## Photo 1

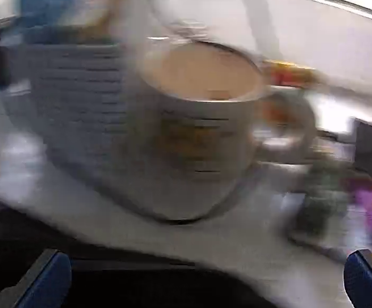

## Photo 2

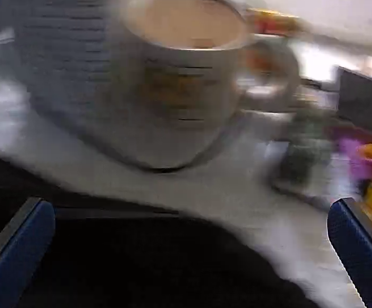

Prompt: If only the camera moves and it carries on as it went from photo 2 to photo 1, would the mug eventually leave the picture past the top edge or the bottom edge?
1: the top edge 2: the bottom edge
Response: 2

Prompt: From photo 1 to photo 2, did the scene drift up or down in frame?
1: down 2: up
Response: 2

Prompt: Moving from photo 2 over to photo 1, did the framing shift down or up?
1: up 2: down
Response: 1

